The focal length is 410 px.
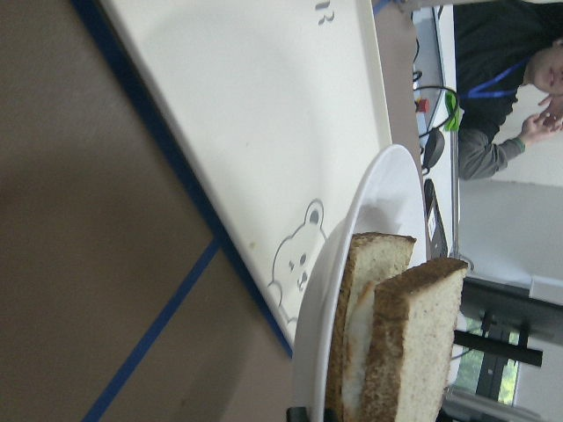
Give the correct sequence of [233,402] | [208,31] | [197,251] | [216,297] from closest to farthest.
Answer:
[208,31] → [197,251] → [216,297] → [233,402]

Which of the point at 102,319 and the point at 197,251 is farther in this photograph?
the point at 197,251

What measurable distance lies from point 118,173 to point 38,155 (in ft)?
0.127

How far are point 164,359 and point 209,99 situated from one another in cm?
15.8

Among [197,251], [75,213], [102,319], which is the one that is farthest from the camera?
[197,251]

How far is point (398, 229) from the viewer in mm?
287

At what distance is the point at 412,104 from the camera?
57.7 cm

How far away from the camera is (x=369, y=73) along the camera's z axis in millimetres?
433

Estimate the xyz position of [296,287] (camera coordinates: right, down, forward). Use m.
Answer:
(0.013, 0.067, 0.367)

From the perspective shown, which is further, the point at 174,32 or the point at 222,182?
the point at 222,182

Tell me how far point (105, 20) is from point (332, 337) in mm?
175

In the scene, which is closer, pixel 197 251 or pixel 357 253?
pixel 357 253

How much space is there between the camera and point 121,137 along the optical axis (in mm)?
201

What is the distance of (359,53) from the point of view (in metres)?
0.408

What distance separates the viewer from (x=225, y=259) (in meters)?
0.283

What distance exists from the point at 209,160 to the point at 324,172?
15.5 cm

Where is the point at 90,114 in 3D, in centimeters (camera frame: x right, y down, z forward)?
(-8.7, -4.5, 18.6)

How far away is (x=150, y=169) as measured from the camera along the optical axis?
218 millimetres

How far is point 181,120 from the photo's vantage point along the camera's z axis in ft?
0.745

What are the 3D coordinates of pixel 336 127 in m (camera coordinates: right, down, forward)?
(0.052, -0.082, 0.391)

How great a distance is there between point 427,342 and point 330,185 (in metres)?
0.232

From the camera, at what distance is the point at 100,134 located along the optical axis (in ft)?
0.628

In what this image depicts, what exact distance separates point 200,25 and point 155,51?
3.7 centimetres
